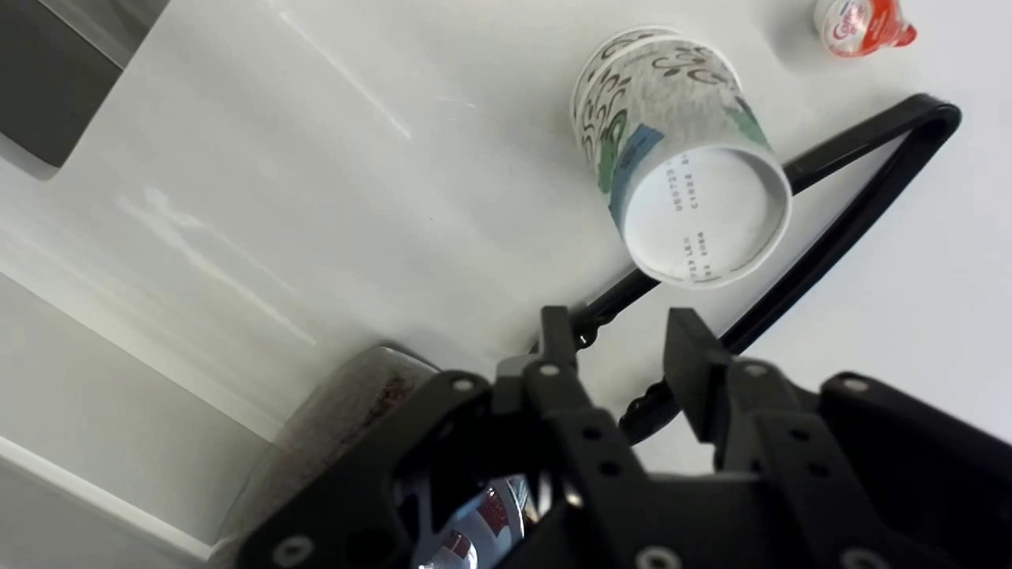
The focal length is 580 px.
- How far does the camera sit from the cup in cm? A rough figure will do.
- 22 centimetres from the camera.
- Planning a pinch grasp on the cup: how wide is it in cm? A rough figure will do.
- Maybe 7 centimetres.
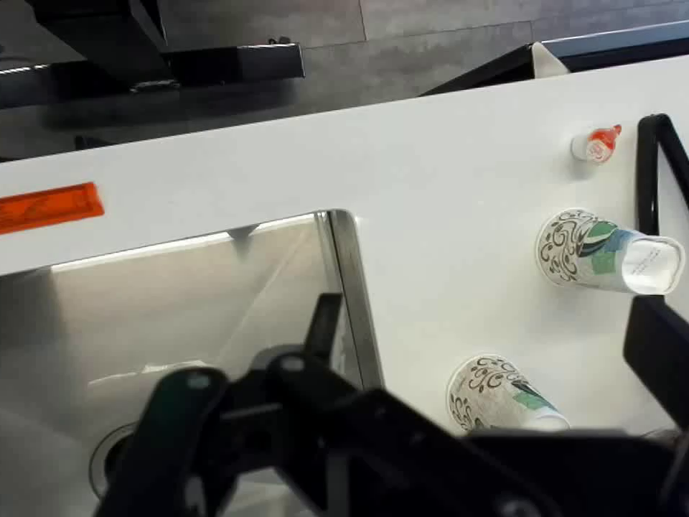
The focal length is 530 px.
- How far does the camera sit from the small cup seen at (598, 255) in cm? A rough figure will do.
- 46 centimetres from the camera.
- Planning a pinch grasp on the small cup seen at (598, 255): how wide is it in cm? A rough figure will do.
- Maybe 6 centimetres.
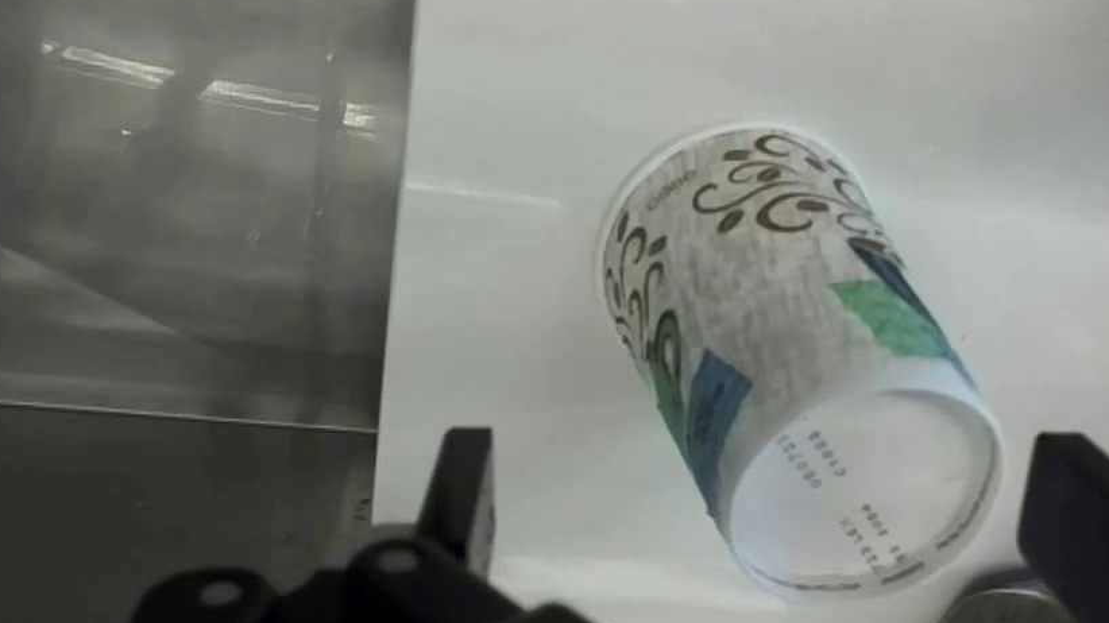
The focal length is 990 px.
- How far does the camera sit from the small cup seen at (823, 414) in cm? A rough figure will do.
- 20 centimetres from the camera.
